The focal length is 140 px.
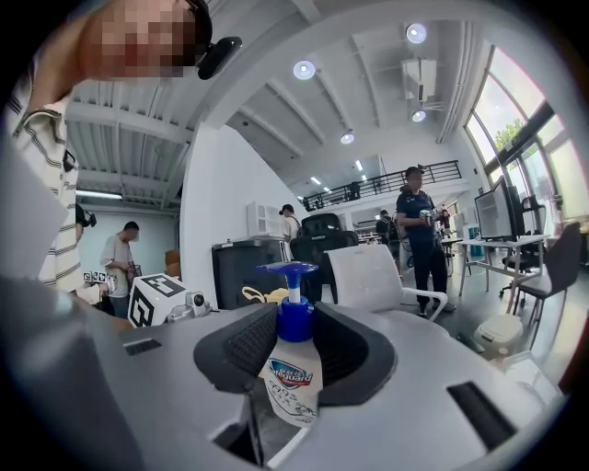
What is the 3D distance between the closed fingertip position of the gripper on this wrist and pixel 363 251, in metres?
0.876

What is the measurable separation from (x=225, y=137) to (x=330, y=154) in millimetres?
4887

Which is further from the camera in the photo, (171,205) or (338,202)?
(338,202)

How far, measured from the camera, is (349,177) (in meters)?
6.194

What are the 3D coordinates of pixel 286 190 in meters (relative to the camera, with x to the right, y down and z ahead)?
(-0.249, -1.247, 3.785)

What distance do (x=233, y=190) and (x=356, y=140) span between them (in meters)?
5.848

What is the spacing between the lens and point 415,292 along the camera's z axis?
650mm

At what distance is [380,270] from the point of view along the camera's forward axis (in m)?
0.790

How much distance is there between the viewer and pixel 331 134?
5.368 meters

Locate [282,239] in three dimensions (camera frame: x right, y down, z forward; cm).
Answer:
(-13.1, 4.2, 134.3)

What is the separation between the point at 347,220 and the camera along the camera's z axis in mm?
5540

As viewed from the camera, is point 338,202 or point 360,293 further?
point 338,202

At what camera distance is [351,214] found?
5523 mm

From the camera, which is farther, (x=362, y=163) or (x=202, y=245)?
(x=362, y=163)

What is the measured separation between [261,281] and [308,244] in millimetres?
458

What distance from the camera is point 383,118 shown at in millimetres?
3937

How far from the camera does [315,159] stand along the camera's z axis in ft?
19.610

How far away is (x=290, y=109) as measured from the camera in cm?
410.4

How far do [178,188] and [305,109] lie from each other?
16.426 feet

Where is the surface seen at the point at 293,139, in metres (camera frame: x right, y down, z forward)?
(-0.109, -4.290, 5.493)

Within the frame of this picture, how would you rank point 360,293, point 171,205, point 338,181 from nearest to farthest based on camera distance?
point 360,293 < point 171,205 < point 338,181

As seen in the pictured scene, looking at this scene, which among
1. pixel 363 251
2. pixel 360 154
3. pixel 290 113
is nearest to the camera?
pixel 363 251

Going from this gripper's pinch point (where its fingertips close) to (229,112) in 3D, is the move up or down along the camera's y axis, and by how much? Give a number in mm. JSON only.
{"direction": "up", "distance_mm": 1304}

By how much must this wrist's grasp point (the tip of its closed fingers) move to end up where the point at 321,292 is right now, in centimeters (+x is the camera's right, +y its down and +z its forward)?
(20.1, 37.0, 88.0)

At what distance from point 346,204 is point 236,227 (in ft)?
15.062

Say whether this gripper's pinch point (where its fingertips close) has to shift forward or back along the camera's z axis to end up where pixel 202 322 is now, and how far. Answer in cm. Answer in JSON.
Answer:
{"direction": "back", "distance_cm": 4.7}

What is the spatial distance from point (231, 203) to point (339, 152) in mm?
5536
